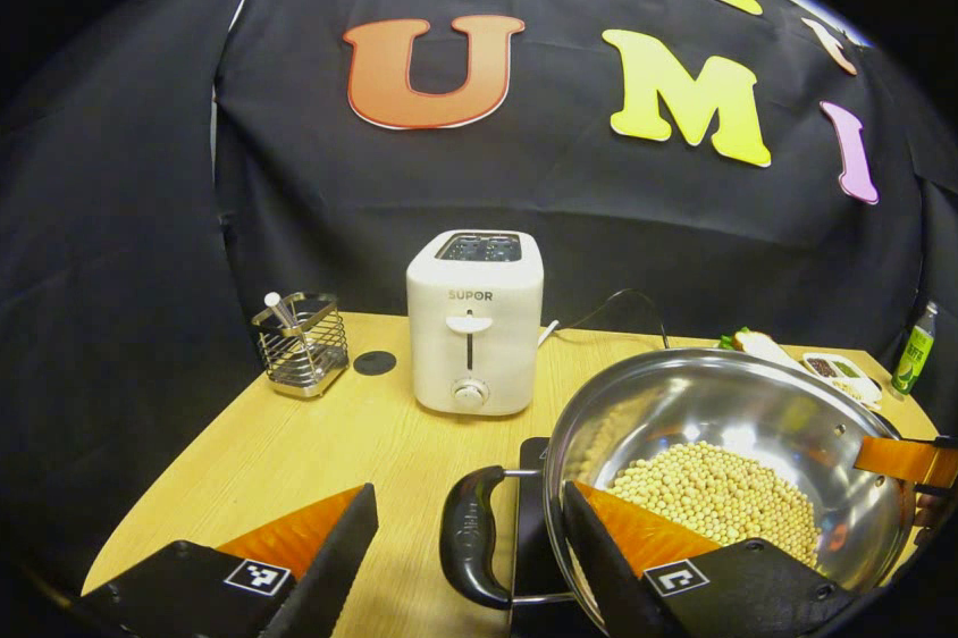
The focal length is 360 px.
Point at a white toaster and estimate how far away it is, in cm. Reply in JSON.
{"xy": [475, 273], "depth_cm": 27.1}
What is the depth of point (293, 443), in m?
0.286
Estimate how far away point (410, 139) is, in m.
0.457
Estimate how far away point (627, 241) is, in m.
0.520
